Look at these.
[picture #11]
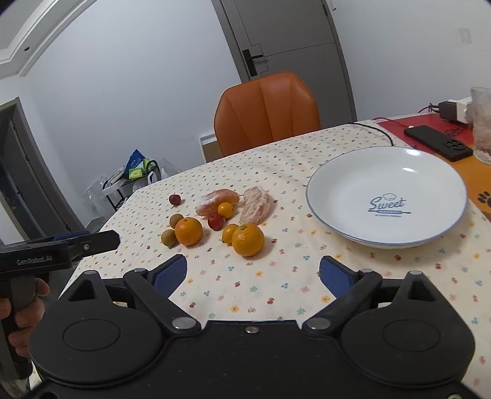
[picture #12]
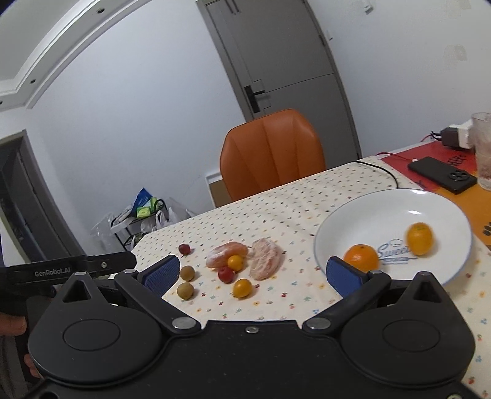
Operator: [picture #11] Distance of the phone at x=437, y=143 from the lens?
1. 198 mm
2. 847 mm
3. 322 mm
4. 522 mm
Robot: 3. 322 mm
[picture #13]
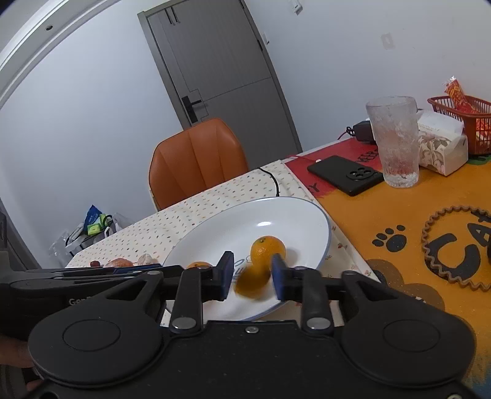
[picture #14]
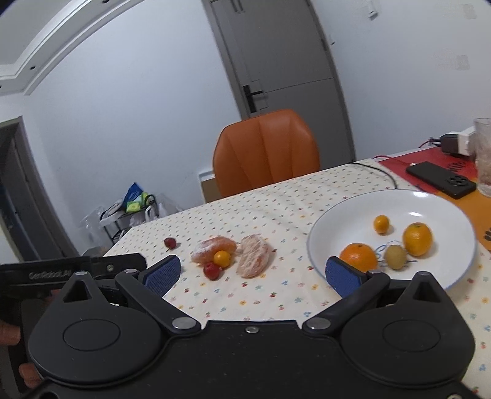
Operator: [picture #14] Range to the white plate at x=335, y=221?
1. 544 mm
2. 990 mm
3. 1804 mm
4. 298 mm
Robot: 4. 298 mm
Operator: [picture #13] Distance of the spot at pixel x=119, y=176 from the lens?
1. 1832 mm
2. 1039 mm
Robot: 1. 1832 mm
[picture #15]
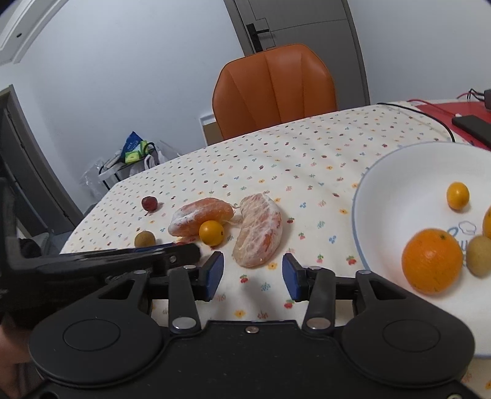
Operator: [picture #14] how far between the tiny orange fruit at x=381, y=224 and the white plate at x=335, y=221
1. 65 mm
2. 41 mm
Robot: 1. 65 mm
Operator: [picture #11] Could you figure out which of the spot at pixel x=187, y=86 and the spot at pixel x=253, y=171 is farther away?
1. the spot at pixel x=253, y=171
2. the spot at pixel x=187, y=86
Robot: 2. the spot at pixel x=187, y=86
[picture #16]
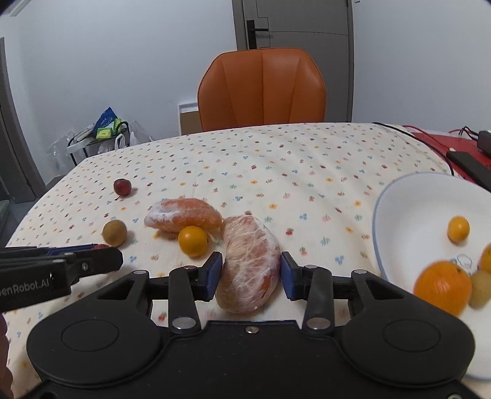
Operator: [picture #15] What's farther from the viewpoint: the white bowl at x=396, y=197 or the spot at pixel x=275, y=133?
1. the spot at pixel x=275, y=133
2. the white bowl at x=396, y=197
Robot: 1. the spot at pixel x=275, y=133
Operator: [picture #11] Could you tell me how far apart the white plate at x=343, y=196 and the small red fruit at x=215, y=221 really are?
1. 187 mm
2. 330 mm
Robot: 1. 187 mm
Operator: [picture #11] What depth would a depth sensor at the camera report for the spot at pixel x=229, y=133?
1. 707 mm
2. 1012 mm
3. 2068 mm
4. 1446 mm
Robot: 2. 1012 mm
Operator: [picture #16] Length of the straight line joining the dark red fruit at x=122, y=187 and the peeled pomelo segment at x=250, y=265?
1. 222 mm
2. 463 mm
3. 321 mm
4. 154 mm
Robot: 1. 222 mm
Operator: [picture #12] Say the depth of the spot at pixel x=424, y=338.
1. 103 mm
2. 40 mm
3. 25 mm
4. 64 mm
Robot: 2. 40 mm
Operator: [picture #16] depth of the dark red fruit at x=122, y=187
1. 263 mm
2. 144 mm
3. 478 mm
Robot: 1. 263 mm
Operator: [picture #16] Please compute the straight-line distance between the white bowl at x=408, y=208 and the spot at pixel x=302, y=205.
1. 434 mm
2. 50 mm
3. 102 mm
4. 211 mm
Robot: 3. 102 mm
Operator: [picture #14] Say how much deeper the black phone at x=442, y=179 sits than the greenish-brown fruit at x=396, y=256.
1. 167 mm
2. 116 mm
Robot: 2. 116 mm
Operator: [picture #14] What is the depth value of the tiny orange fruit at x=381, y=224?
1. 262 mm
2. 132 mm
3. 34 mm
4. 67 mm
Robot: 1. 262 mm
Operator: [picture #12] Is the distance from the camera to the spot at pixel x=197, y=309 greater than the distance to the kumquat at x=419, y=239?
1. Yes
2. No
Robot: 1. Yes
